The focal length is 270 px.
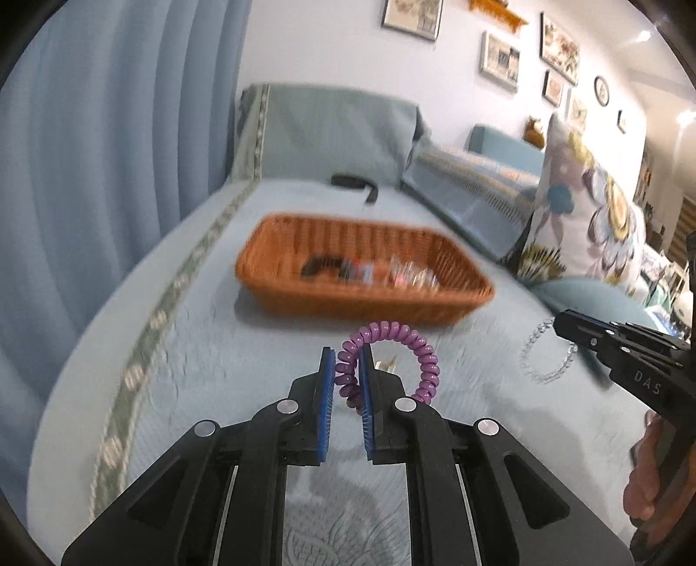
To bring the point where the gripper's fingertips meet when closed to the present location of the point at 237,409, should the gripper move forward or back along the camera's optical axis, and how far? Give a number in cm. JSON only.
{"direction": "forward", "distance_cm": 6.1}

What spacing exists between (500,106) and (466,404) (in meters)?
1.70

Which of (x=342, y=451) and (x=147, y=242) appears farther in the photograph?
(x=147, y=242)

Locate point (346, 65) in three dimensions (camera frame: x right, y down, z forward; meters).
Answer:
(-0.011, -1.065, 0.958)

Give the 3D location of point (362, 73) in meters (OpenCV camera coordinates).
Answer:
(0.067, -1.037, 0.991)

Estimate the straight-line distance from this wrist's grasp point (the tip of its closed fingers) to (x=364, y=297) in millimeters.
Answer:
120

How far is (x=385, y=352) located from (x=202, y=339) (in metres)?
0.19

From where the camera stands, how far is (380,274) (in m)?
0.34

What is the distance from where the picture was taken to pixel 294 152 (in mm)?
1001

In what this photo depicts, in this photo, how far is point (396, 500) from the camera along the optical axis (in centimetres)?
14.4

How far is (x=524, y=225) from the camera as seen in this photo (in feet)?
1.65

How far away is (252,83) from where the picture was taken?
93.1 cm

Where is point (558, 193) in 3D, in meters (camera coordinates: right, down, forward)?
(0.418, -0.187, 0.384)

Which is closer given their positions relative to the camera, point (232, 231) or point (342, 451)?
point (342, 451)

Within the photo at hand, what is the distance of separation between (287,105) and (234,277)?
3.150 ft

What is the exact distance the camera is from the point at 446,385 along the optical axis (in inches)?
9.46

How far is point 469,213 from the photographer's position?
2.230 feet

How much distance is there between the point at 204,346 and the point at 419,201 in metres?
0.94

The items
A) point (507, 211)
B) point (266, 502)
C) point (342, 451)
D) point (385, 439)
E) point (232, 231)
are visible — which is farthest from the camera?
point (507, 211)

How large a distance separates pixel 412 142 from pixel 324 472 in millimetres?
1269

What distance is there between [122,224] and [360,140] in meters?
0.96

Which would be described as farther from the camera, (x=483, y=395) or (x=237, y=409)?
(x=483, y=395)

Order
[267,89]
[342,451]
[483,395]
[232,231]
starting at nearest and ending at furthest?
[342,451], [483,395], [232,231], [267,89]

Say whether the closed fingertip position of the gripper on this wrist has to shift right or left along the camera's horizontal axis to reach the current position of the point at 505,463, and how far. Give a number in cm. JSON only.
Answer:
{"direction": "right", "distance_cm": 4.1}

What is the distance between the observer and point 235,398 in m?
0.20

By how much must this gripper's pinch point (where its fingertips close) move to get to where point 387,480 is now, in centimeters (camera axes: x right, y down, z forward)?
(2.9, 10.6, 2.8)

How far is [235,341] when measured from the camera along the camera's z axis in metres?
0.25
